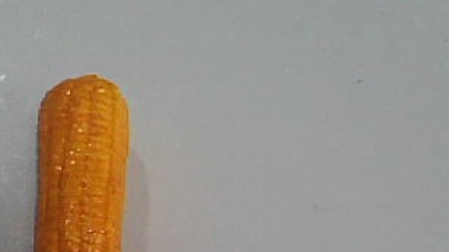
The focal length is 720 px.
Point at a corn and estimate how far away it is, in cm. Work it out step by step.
Pixel: (85, 114)
Edge pixels: (36, 217), (121, 220)
Size in the image = √((121 - 36)² + (220 - 217)²) = 85 px
Physical size ≈ 3.8 cm
Depth = focal length · physical size / size in the image = 720 · 3.8 / 85 = 32.2 cm
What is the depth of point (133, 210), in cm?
36.4
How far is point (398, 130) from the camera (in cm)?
39.6
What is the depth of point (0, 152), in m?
0.375
